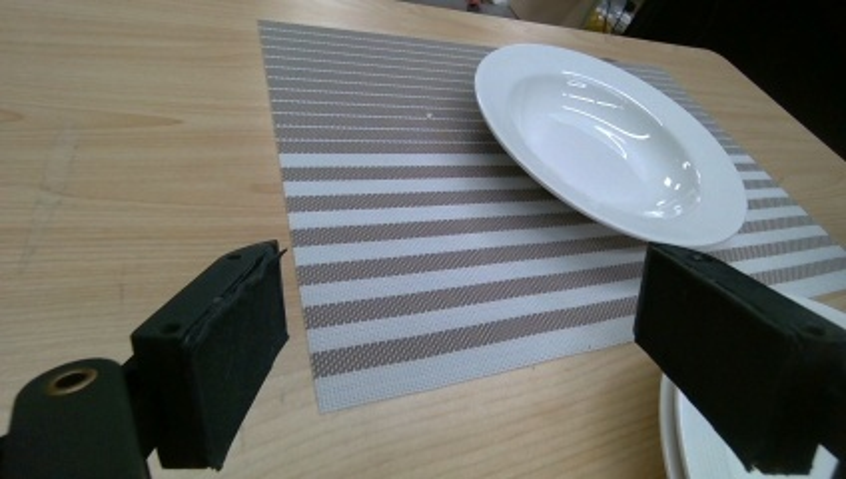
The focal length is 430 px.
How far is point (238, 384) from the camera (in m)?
0.073
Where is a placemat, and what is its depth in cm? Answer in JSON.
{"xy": [467, 284], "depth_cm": 23.5}
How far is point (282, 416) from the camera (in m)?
0.171
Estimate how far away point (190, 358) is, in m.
0.060
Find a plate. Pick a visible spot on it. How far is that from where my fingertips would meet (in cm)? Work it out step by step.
Where the fingertips would meet: at (460, 268), depth ≈ 11.4 cm
Plate: at (607, 142), depth ≈ 35.5 cm
Forward = object depth − fingertip depth = 35.5 − 11.4 = 24.1 cm
Right of the fingertips ≈ 14.2 cm
Down from the fingertips ≈ -8.7 cm
Distance = √(forward² + right² + down²) = √(24.1² + 14.2² + (-8.7)²) = 29.3 cm
